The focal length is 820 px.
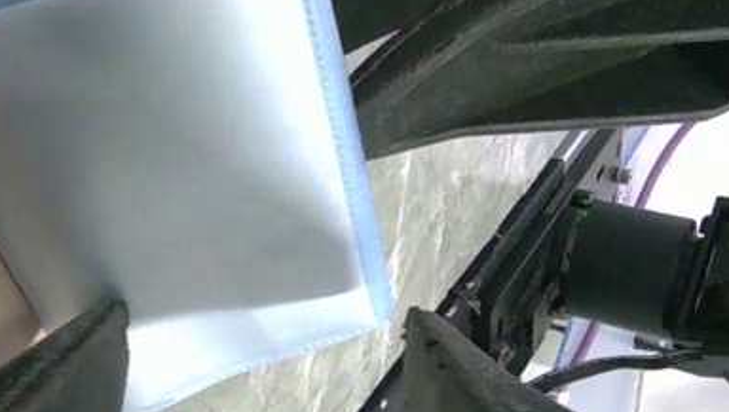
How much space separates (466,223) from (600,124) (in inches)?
7.34

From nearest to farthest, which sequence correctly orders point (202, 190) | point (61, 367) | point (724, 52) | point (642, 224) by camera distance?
1. point (61, 367)
2. point (202, 190)
3. point (724, 52)
4. point (642, 224)

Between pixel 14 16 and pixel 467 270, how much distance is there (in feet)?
0.905

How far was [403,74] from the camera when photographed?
0.425 ft

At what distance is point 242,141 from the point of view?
4.95 inches

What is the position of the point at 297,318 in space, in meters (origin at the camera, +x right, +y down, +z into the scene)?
(-0.012, 0.020, 0.146)

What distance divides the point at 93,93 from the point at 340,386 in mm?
174

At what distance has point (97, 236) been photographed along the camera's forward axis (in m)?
0.134

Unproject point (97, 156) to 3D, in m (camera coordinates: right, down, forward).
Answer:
(-0.042, -0.008, 0.125)

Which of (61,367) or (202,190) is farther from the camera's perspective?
(202,190)

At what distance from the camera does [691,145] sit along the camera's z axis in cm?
69.2

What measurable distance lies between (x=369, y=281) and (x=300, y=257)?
13 mm

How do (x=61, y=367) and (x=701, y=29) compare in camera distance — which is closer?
(x=61, y=367)

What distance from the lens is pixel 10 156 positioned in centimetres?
12.4

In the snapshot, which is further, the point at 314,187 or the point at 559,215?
the point at 559,215

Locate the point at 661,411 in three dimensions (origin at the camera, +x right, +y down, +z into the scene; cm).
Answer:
(37.7, 26.3, 107.2)

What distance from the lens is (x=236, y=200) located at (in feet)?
0.432

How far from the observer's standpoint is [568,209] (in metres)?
0.421

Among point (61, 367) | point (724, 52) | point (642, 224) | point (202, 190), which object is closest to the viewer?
point (61, 367)

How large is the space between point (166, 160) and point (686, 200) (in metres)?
0.666

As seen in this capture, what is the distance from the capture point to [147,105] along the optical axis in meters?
0.121

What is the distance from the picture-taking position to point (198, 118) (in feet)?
0.402

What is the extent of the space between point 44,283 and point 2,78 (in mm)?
40
